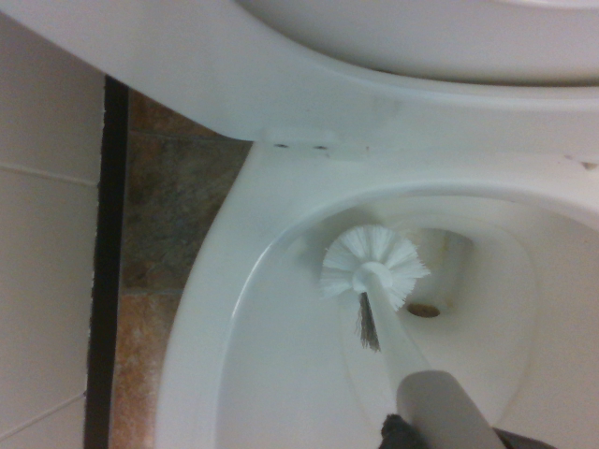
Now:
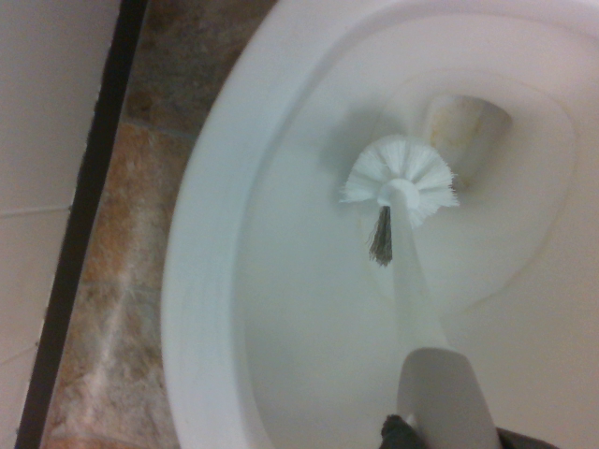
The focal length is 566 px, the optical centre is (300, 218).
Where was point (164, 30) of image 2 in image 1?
[146, 200]
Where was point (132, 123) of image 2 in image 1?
[131, 293]
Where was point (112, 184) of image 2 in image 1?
[123, 354]
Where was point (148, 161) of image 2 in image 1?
[152, 324]
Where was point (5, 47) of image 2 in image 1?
out of view
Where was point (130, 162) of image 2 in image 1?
[136, 329]
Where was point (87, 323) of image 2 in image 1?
out of view
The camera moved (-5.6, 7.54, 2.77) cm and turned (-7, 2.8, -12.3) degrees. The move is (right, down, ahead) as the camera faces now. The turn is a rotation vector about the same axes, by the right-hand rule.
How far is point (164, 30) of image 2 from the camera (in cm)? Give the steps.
Match in image 1: (146, 200)
Lens distortion: small
Corrected for the turn = (146, 200) rotated by (7, -2.8, 12.3) degrees = (129, 93)
Parallax in y = 93 − 30 = 63 px
Pixels from centre = 93 − 218 = -125 px
Depth = (focal length × move down − pixels from centre × move ahead) ÷ parallax = (566 × 7.54 − (-125) × 2.77) ÷ 63 = (4267.64 − (-346.25)) ÷ 63 = 4613.89 ÷ 63 = 73.2 cm
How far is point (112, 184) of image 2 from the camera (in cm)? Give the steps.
Match in image 1: (123, 354)
Lens distortion: small
Corrected for the turn = (123, 354) rotated by (7, -2.8, 12.3) degrees = (78, 241)
Parallax in y = 241 − 184 = 57 px
Pixels from centre = 241 − 218 = 23 px
Depth = (focal length × move down − pixels from centre × move ahead) ÷ parallax = (566 × 7.54 − 23 × 2.77) ÷ 57 = (4267.64 − 63.71) ÷ 57 = 4203.93 ÷ 57 = 73.8 cm
